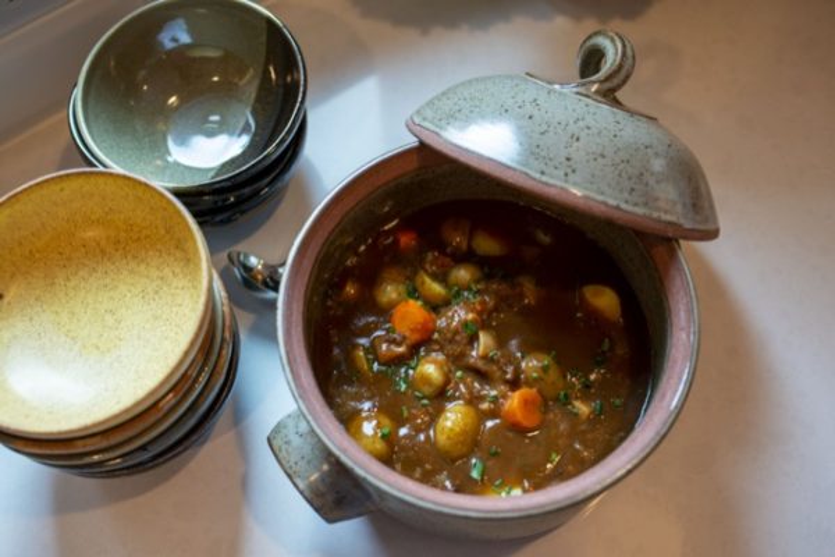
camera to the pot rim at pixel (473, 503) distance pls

699 mm.

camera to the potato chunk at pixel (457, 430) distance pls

780 mm.

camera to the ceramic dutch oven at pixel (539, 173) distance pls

723 mm.

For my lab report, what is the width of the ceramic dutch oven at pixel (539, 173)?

229 mm.

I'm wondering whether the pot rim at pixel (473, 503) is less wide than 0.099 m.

No.

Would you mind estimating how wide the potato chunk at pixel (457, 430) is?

27 mm.

